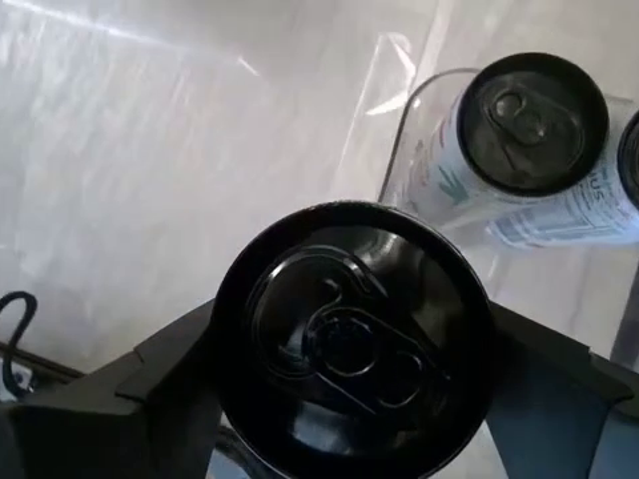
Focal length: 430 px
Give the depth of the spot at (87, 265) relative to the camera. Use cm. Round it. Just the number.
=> 33
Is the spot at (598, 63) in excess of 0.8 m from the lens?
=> No.
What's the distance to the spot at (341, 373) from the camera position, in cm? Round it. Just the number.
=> 8
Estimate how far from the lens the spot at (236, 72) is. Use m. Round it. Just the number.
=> 0.32
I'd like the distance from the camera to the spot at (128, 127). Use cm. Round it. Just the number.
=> 33
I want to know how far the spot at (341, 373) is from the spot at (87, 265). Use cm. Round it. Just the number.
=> 31
